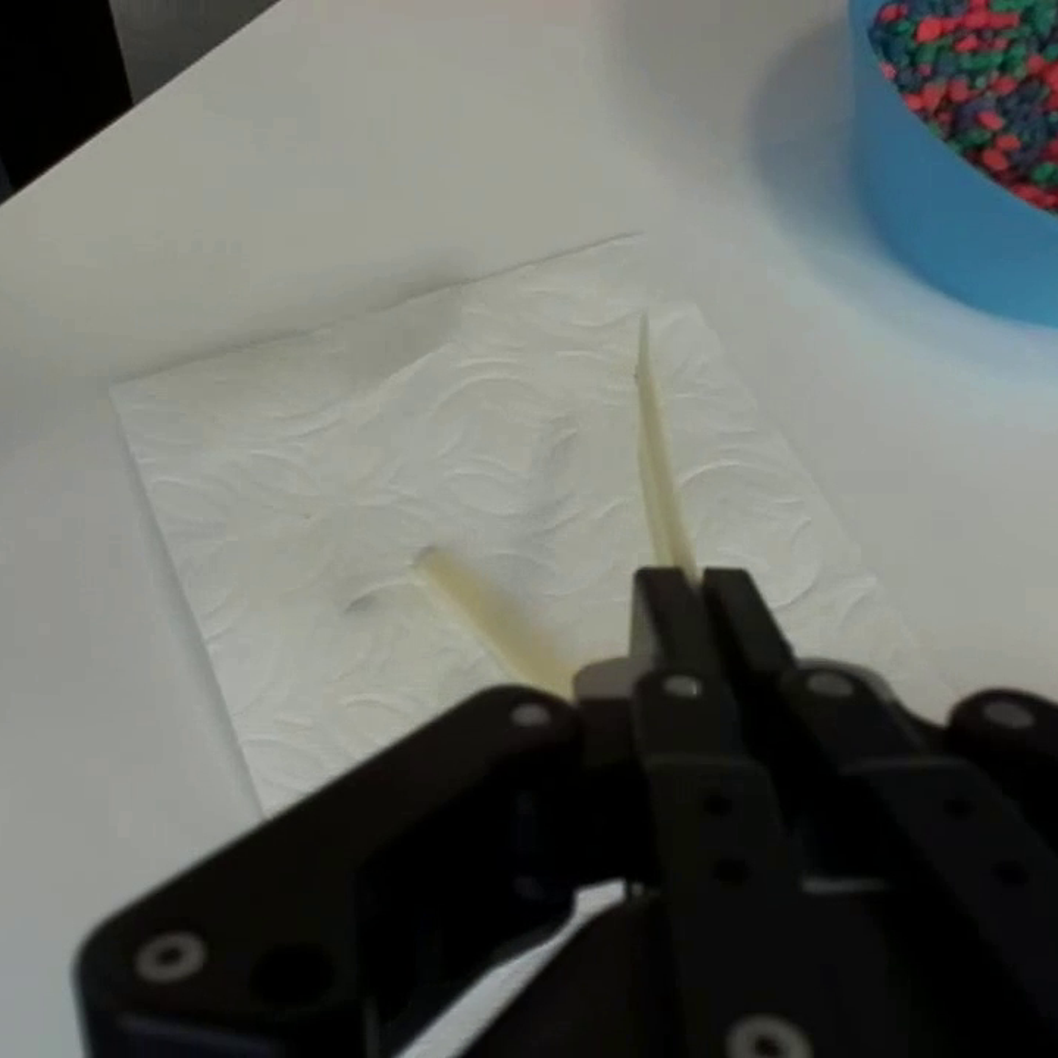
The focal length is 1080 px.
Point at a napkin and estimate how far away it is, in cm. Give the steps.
Location: (307, 501)
Opposite edges: (196, 628), (797, 458)
Apparent span = sqrt((797 - 196)^2 + (628 - 458)^2) = 625 px
True span ≈ 18.0 cm
Distance from the camera = focal length * true span / apparent span = 1080 * 18.0 / 625 = 31.1 cm
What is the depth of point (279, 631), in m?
0.28
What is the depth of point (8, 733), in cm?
26.3
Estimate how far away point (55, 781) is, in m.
0.26
